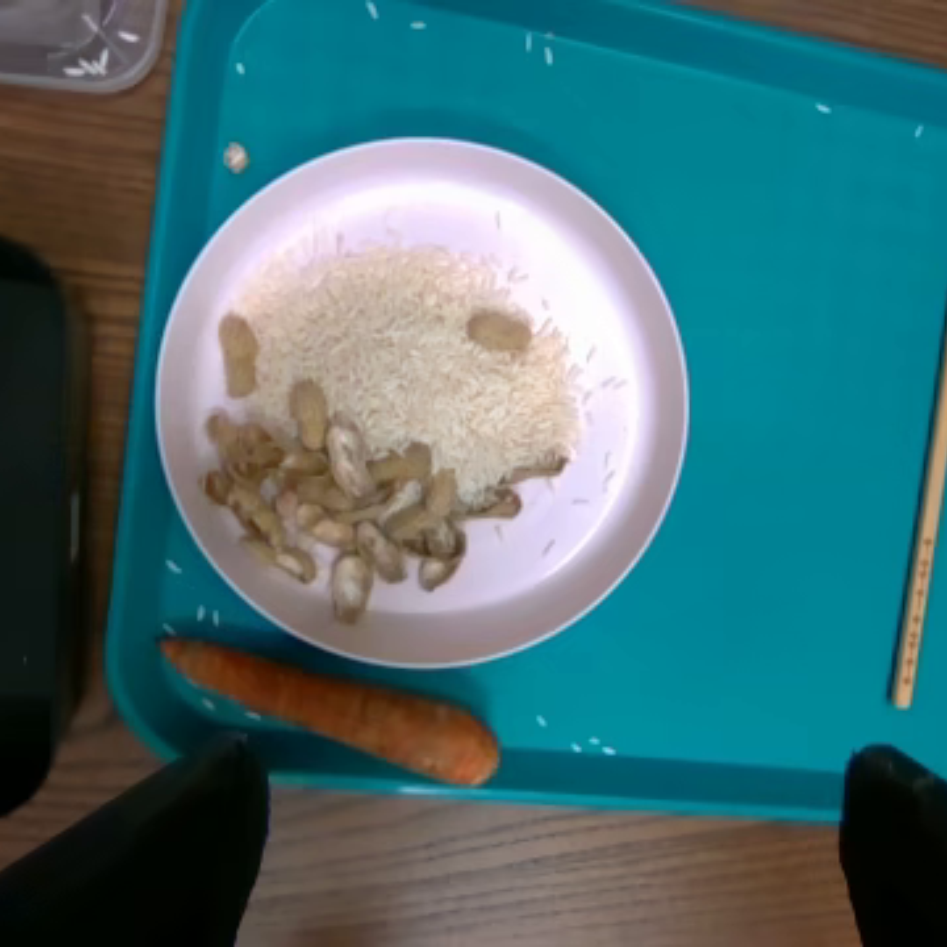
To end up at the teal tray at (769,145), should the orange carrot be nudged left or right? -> right
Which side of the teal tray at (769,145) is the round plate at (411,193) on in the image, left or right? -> left
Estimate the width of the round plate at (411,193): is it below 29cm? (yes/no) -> yes
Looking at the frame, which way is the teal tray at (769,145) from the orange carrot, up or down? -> up
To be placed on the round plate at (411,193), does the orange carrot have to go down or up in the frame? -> up
